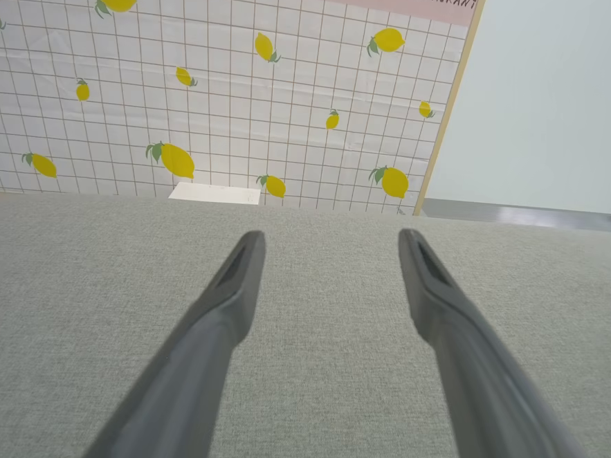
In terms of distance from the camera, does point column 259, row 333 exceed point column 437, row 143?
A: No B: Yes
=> A
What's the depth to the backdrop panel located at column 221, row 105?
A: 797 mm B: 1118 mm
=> A
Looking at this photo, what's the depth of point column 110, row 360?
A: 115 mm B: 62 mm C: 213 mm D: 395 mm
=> C
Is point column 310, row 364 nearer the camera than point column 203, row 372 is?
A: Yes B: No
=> B
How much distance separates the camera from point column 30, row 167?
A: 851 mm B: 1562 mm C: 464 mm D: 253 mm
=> A
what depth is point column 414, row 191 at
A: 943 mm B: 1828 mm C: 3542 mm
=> A
